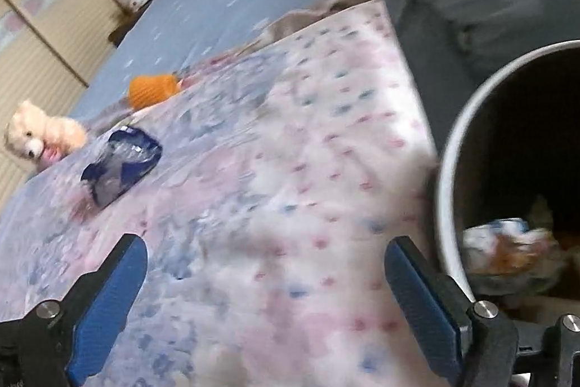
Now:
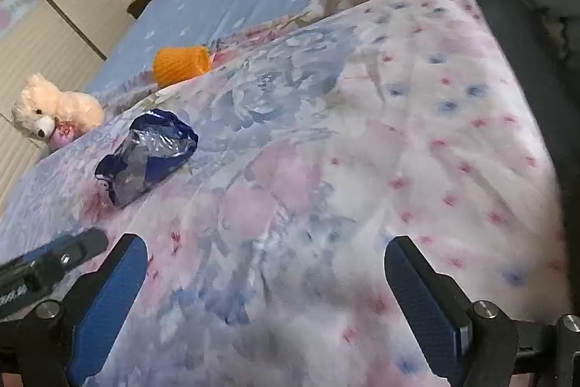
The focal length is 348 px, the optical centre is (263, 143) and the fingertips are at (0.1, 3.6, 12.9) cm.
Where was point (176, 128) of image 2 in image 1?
[145, 140]
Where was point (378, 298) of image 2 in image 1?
[278, 247]
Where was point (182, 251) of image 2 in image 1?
[148, 233]
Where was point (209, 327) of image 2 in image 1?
[164, 283]
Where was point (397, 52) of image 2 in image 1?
[314, 70]
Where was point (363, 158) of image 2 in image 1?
[278, 152]
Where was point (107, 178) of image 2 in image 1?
[91, 182]
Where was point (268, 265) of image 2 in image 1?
[206, 233]
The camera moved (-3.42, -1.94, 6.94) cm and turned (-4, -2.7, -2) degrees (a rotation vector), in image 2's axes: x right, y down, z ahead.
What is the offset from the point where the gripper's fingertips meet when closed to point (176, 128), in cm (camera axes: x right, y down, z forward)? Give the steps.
Match in image 1: (145, 140)
Lens distortion: small
Corrected for the turn = (145, 140) rotated by (4, 2.7, 2) degrees = (163, 112)
Disparity in y = 112 - 128 = -16 px
Pixels from centre = 112 - 143 = -31 px
Depth = (focal length × move down - pixels from centre × move ahead) / disparity = (348 × (-1.94) - (-31) × 6.94) / (-16) = (-675.12 - (-215.14)) / (-16) = -459.98 / (-16) = 28.7 cm
Right of the camera = (x - centre x) × depth / focal length = (176 - 263) × 28.7 / 348 = -7.2 cm
Down from the camera = (y - centre y) × depth / focal length = (128 - 143) × 28.7 / 348 = -1.2 cm
Offset = (right, down, depth) - fingertips = (-7.2, -1.2, 28.7) - (0.1, 3.6, 12.9) = (-7.3, -4.8, 15.8) cm
Between the fingers? no
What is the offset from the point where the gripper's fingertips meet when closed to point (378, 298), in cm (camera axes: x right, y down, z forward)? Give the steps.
Match in image 1: (278, 247)
Lens distortion: too large to triangulate
Depth ≈ 13.6 cm
Right of the camera ≈ 5.1 cm
Down from the camera ≈ 6.8 cm
Offset = (right, down, depth) - fingertips = (5.1, 6.8, 13.6) - (0.1, 3.6, 12.9) = (5.0, 3.2, 0.7) cm
Between the fingers? no
